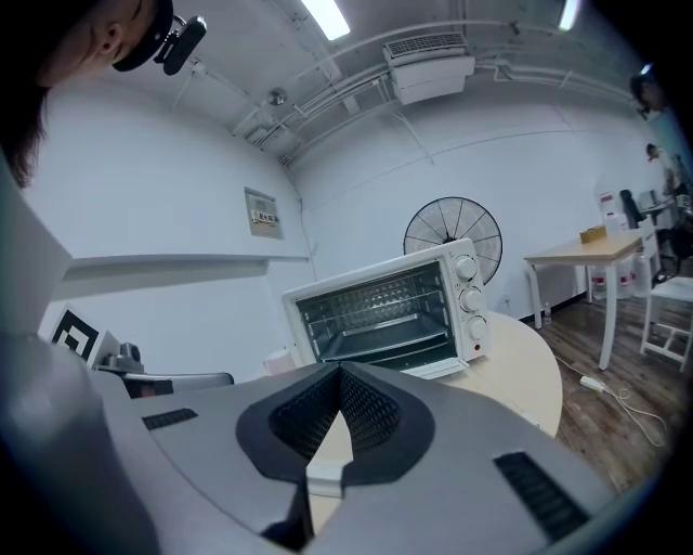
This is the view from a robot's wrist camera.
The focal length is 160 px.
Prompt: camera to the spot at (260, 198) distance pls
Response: 1.53 meters

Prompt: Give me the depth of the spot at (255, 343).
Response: 1.20 meters

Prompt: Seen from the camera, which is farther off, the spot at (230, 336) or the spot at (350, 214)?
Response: The spot at (350, 214)

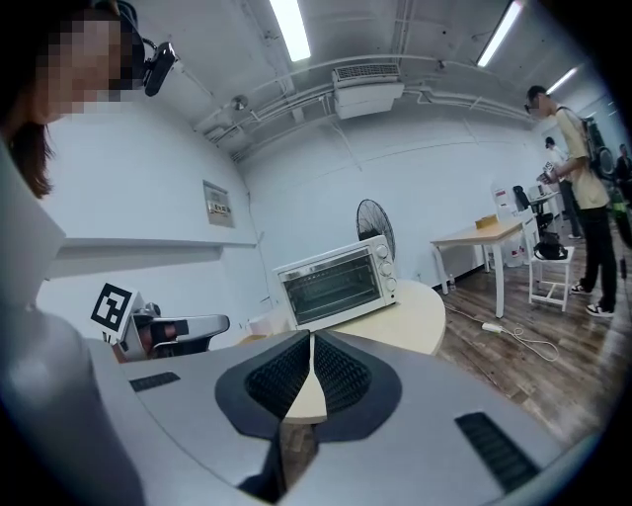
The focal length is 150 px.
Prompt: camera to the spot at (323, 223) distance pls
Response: 1.99 meters

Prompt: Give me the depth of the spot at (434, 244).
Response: 1.54 meters

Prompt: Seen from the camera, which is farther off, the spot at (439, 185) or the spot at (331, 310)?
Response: The spot at (439, 185)

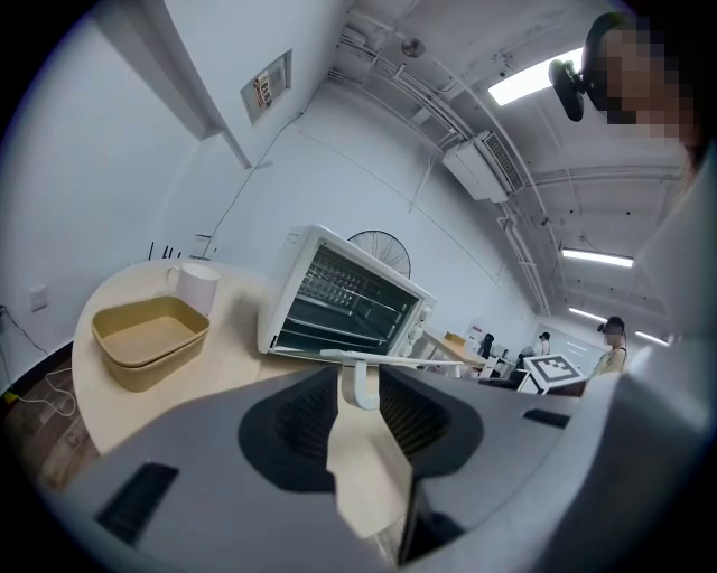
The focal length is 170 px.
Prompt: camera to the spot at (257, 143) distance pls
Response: 1.10 meters

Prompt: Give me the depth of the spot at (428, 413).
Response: 0.06 meters

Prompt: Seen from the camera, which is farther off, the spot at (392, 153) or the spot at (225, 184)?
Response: The spot at (392, 153)

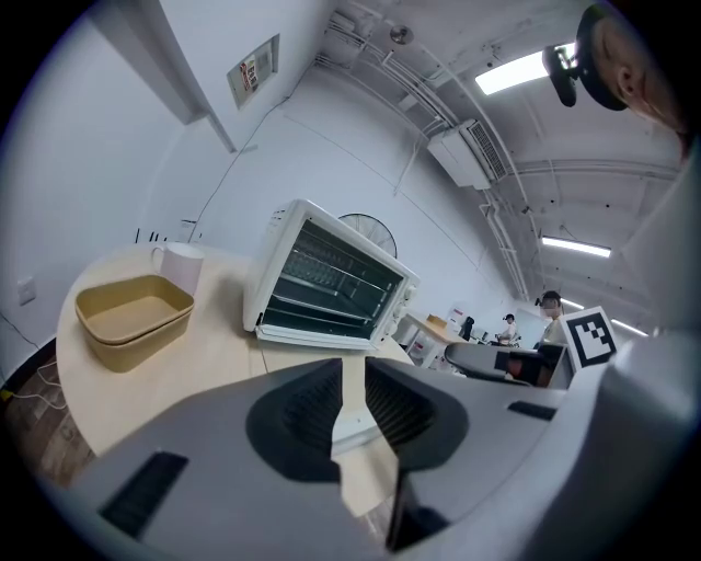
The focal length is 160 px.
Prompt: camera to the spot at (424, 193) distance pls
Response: 2.12 meters

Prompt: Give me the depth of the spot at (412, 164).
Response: 1.93 meters

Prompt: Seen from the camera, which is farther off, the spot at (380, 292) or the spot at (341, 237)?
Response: The spot at (380, 292)

